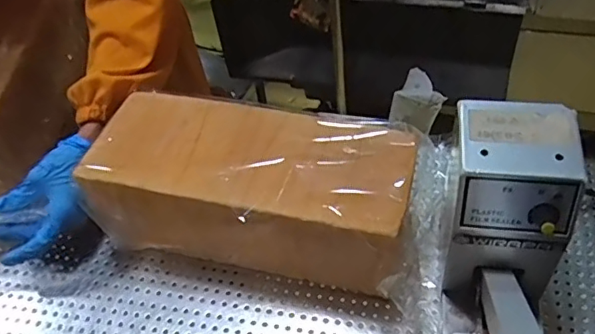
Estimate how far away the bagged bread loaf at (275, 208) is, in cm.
60.8
